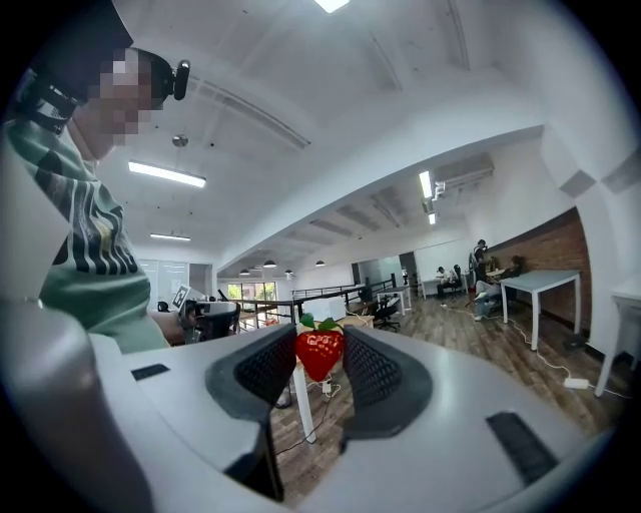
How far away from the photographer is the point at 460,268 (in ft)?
14.654

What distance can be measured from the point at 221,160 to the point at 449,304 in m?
6.914

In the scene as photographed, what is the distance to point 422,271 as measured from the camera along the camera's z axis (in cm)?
567.8

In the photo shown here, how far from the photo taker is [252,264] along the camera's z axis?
6.846 meters

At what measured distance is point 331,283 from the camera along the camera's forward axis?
658.3cm

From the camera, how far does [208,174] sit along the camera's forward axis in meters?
2.636

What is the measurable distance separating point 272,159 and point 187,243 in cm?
474.7

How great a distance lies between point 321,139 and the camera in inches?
79.26

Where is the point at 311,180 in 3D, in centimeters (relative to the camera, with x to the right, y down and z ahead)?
(-12.0, -104.0, 205.4)

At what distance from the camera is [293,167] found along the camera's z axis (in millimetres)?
2404

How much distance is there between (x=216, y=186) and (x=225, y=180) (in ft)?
1.187

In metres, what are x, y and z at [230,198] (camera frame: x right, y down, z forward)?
(-2.424, -1.462, 3.616)

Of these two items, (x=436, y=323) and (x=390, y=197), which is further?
(x=390, y=197)

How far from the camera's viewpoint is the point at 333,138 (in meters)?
1.851

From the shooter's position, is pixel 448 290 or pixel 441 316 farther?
pixel 448 290

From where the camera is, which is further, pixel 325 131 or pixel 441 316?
pixel 441 316

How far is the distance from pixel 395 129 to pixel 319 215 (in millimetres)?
1406
